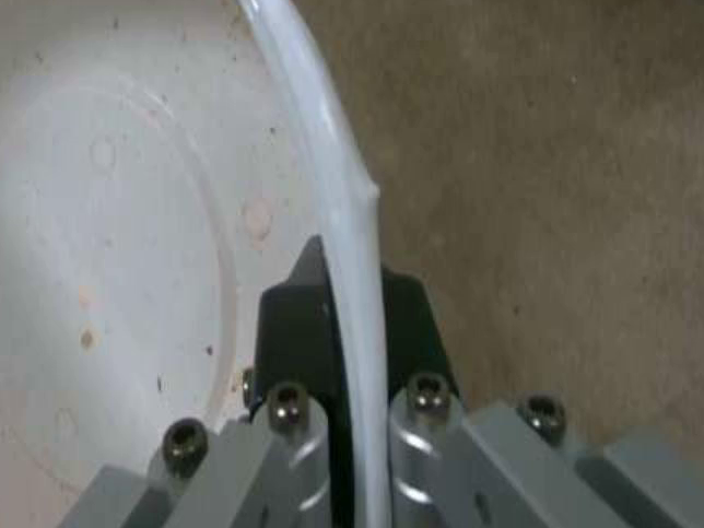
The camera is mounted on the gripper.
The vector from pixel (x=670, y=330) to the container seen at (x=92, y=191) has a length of 585mm.
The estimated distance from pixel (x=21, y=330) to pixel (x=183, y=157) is 86mm.
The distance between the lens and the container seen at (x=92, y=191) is 192mm.
